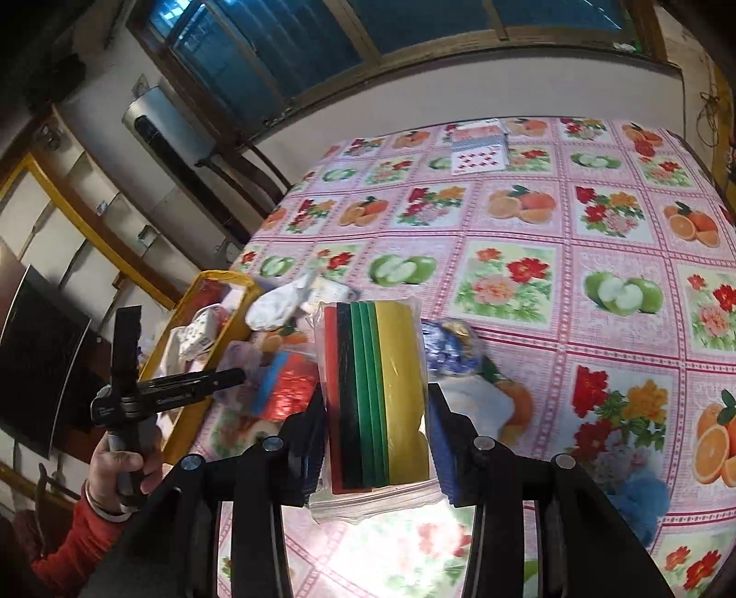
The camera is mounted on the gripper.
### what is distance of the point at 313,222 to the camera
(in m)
0.490 metres

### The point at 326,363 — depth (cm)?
11.7 centimetres

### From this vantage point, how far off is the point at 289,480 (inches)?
2.8 inches

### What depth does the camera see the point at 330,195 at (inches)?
20.4 inches

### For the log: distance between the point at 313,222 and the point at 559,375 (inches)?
17.9 inches

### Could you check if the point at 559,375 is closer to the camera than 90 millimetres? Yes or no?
No

